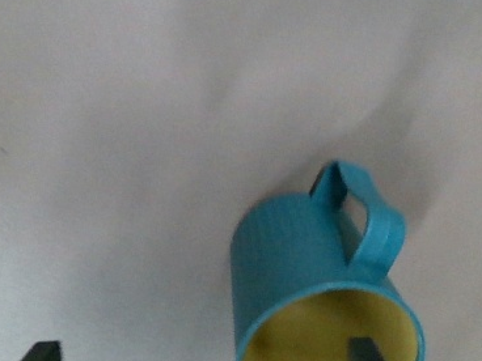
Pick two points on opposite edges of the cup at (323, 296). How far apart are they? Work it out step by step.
Physical size ≈ 7.3 cm
Endpoints: (234, 301), (399, 293)
Apparent size = sqrt((399 - 234)^2 + (301 - 293)^2) = 165 px
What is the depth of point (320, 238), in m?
0.23
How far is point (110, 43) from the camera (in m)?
0.26
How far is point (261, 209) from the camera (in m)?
0.28
